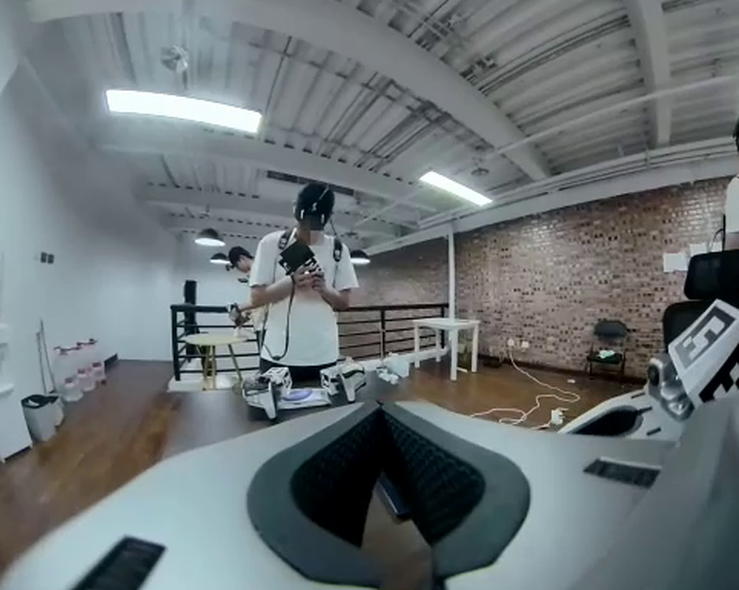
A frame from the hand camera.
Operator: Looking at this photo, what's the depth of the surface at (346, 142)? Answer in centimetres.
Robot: 250.2 centimetres
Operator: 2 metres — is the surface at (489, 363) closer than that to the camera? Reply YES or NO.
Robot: NO
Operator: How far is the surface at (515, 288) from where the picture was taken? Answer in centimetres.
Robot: 331.8 centimetres
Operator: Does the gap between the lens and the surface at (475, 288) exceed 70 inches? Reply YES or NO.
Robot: YES
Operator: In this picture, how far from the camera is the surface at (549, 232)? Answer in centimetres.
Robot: 280.7 centimetres
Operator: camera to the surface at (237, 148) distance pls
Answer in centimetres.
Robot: 224.0 centimetres
